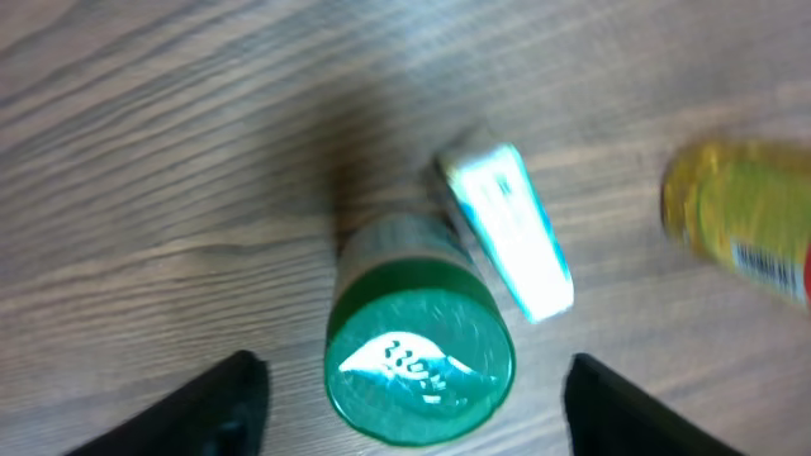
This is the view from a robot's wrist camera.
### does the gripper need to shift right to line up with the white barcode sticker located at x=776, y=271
Yes

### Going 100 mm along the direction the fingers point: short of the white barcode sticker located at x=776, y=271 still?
No

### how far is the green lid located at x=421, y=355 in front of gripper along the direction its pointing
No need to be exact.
3 cm

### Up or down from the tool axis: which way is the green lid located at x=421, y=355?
Down

